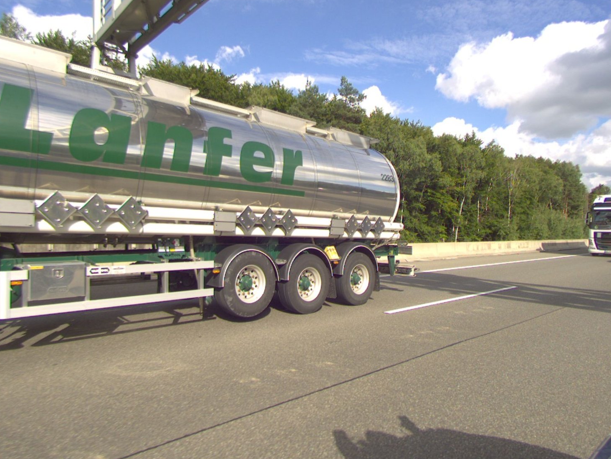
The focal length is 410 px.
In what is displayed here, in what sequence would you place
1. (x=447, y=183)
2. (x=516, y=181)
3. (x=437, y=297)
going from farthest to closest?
1. (x=516, y=181)
2. (x=447, y=183)
3. (x=437, y=297)

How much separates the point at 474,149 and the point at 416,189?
11332 millimetres

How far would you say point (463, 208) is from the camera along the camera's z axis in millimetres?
72325

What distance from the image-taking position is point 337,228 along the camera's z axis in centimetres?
843

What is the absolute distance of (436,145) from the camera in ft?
203

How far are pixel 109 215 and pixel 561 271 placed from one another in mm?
16232

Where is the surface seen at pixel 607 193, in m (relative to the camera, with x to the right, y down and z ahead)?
(20.94, -2.39, 29.59)

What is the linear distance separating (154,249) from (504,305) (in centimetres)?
692

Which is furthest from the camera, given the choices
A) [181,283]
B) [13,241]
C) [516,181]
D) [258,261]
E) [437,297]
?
[516,181]

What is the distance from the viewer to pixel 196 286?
824 centimetres

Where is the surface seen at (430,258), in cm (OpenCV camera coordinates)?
(647, 147, 2168)

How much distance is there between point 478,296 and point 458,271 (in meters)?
6.24

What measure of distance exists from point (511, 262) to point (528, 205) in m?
69.9

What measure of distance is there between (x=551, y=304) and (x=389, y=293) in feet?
10.6

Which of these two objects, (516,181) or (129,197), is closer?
(129,197)

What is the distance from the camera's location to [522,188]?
7907cm

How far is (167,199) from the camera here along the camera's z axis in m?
5.86

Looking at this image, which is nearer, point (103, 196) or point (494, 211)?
point (103, 196)

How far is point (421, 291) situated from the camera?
33.9 feet

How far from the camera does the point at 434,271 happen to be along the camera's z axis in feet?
50.7

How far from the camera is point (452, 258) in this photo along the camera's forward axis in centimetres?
2217

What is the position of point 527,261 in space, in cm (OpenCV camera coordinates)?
(1088, 152, 2078)
